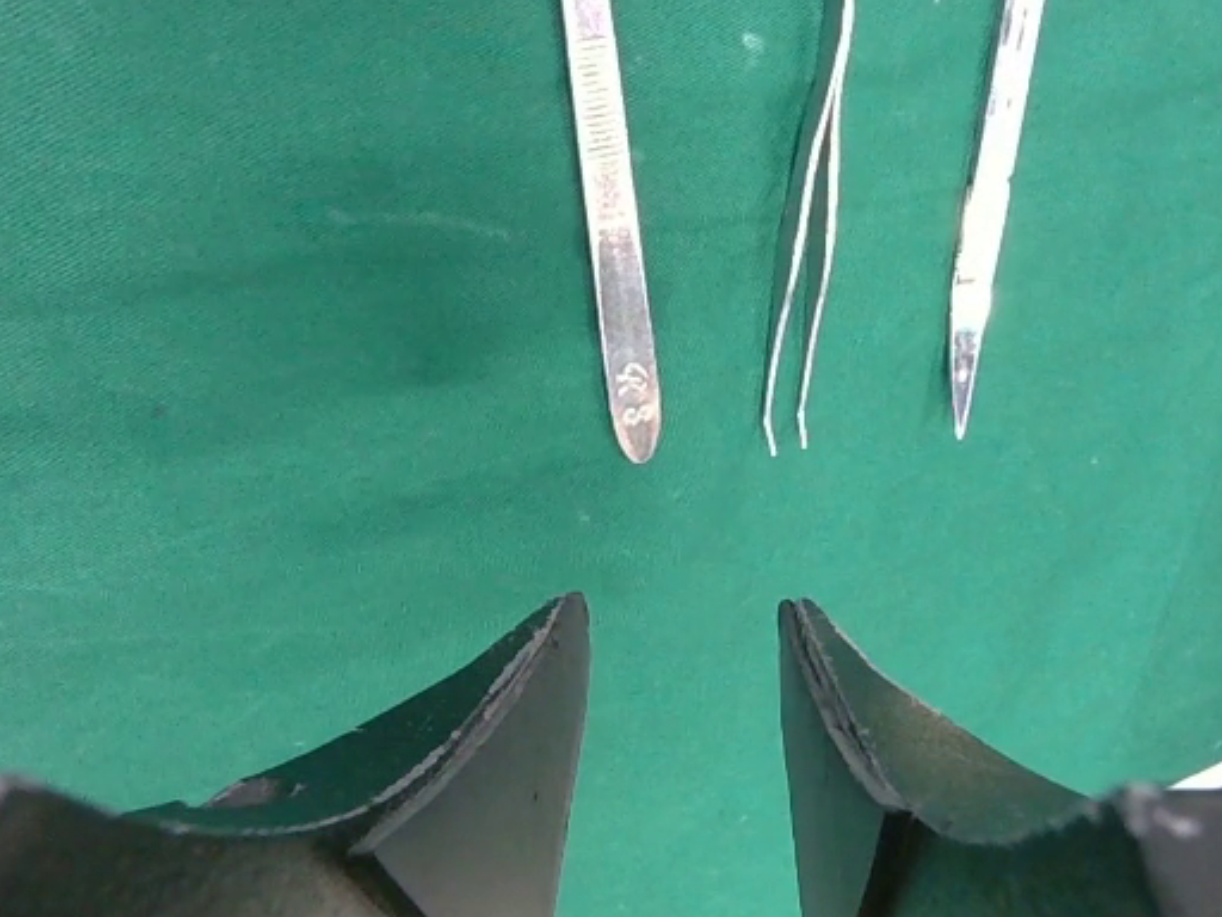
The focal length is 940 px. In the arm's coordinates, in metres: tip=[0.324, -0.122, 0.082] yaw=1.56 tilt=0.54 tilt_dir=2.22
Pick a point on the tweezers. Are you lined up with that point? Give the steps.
Tweezers: pixel (810, 216)
Spot straight below the gripper: (565, 435)
Error right in the picture ~ 0.056 m
Error up in the picture ~ 0.041 m
Picture right, in the arm's axes = (cos(yaw), sin(yaw)) = (cos(1.56), sin(1.56)) = (0.011, 1.000)
Picture up, in the arm's axes = (-sin(yaw), cos(yaw)) = (-1.000, 0.011)
Move = error right * picture right + error up * picture up = 0.056 * (0.011, 1.000) + 0.041 * (-1.000, 0.011) = (-0.040, 0.056) m
Target = tip + move = (0.324, -0.122) + (-0.040, 0.056) = (0.284, -0.066) m
Distance to move = sqrt((-0.040)**2 + 0.056**2) = 0.069 m
Lined up (within 0.02 m)? 0.069 >= 0.02, so no
